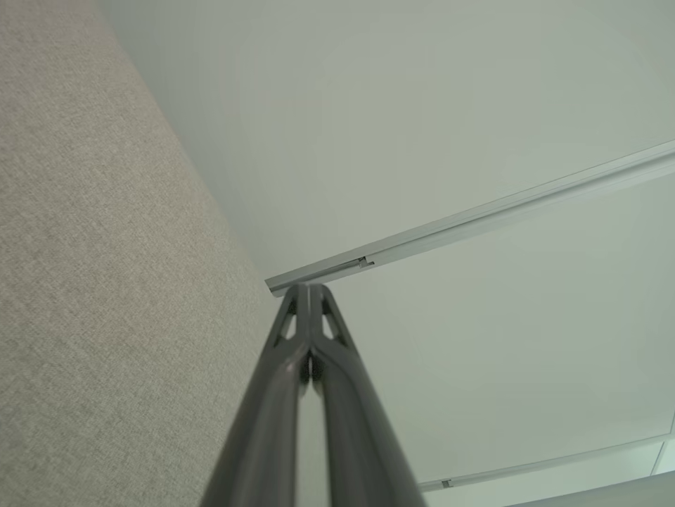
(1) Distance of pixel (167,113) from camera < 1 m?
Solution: yes
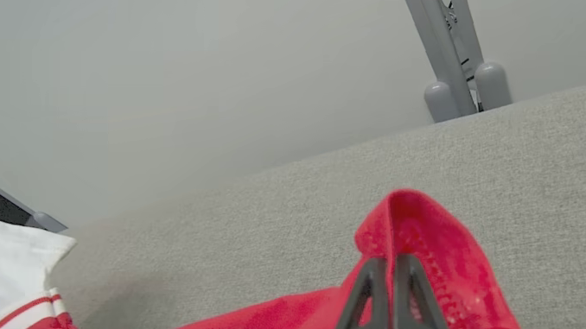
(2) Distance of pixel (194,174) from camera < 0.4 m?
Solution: no
